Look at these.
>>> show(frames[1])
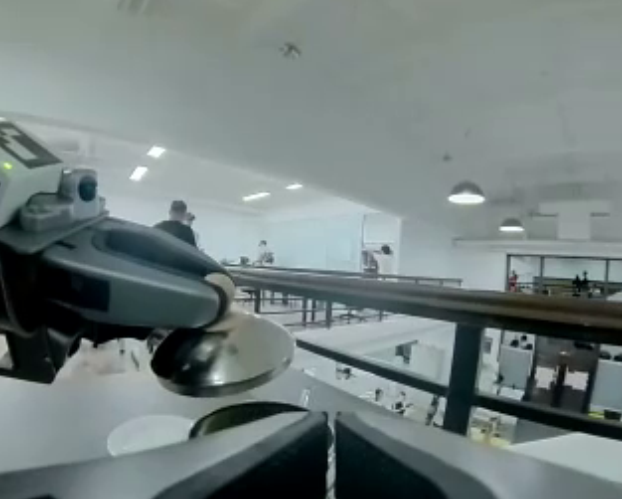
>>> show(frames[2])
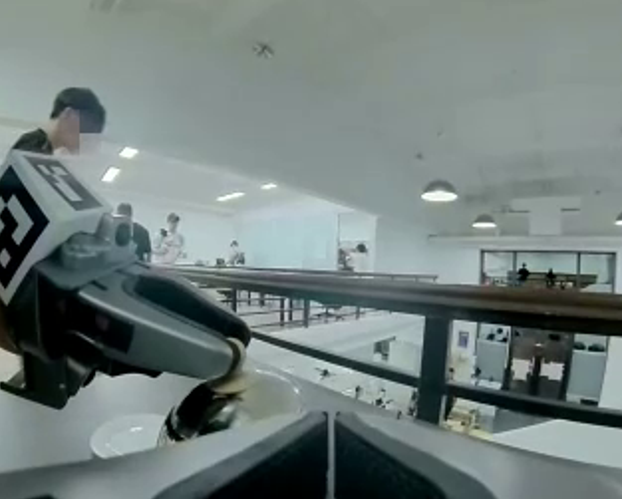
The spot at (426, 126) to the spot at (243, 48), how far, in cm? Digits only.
268
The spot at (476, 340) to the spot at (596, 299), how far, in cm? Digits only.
769
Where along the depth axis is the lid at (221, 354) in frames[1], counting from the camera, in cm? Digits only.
18
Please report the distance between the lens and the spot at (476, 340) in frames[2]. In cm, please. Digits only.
678
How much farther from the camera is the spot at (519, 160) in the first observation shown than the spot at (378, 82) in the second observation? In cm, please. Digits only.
86
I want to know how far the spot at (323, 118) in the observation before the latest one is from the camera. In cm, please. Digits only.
370
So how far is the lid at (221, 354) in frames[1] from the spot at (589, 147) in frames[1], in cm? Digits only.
558
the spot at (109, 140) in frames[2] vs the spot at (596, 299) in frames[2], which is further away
spot at (109, 140) in frames[2]
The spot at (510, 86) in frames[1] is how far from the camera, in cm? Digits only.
295
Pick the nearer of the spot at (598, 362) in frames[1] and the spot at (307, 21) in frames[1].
spot at (307, 21) in frames[1]
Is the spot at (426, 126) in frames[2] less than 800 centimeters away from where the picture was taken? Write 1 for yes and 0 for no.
1
